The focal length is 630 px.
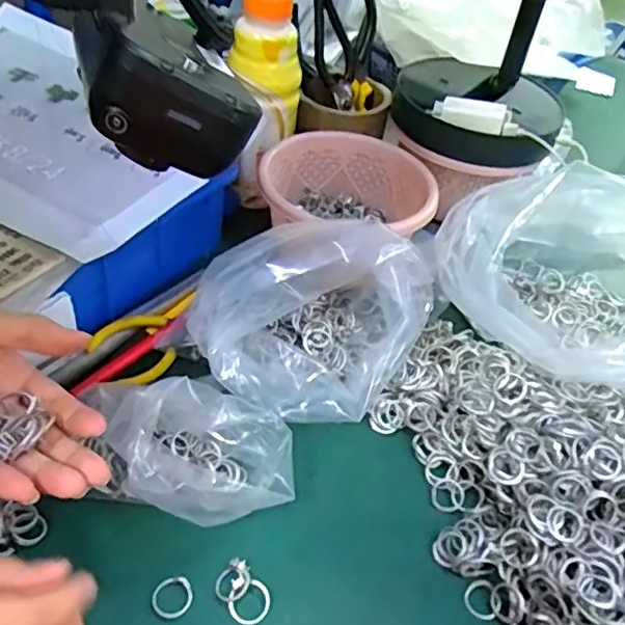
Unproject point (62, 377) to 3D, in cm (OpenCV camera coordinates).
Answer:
(-17.6, 4.6, 44.6)

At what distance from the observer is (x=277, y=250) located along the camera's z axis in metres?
0.432

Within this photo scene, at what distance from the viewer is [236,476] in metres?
0.396

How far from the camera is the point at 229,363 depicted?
407mm

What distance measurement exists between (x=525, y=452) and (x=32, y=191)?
38.5 centimetres

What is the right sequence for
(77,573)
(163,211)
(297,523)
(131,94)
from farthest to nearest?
(163,211)
(297,523)
(77,573)
(131,94)

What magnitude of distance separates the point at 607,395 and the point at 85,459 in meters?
0.335

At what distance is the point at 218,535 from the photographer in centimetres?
37.8

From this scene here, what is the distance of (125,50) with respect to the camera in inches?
6.71

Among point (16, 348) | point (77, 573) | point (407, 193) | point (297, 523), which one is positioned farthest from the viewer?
point (407, 193)

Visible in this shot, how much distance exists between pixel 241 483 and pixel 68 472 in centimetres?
12.9

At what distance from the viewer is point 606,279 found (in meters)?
0.581

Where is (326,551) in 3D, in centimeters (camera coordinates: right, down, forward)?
(0.9, 14.6, 38.6)

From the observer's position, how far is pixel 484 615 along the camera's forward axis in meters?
0.369

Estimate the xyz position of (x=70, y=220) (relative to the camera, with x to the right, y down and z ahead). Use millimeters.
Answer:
(-165, -62, 431)

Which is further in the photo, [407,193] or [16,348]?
[407,193]

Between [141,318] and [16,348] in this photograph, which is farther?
[141,318]

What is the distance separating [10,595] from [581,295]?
49.1 centimetres

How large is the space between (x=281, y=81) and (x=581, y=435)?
1.210 feet

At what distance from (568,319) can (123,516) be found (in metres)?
0.369

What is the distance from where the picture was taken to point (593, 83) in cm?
92.4

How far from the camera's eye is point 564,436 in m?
0.390

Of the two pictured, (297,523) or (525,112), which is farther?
(525,112)
